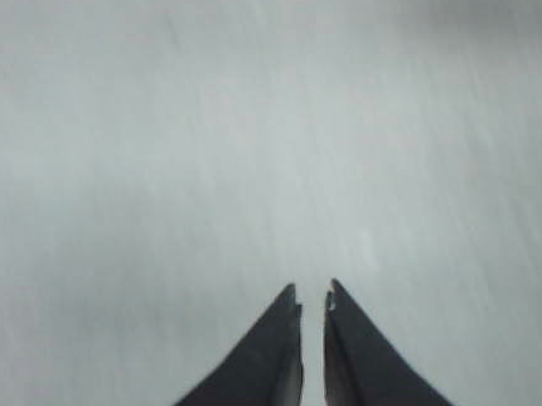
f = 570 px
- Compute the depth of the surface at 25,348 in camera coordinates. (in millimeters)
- Somewhere near 401 mm.
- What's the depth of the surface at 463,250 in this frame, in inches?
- It's roughly 16.3 in from the lens.
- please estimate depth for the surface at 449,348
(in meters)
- The surface at 449,348 sits about 0.383 m away.
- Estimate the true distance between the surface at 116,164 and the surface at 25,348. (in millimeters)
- Around 147 mm.
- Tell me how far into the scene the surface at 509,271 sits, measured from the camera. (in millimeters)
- Somewhere near 405 mm.
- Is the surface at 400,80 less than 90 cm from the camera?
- Yes.
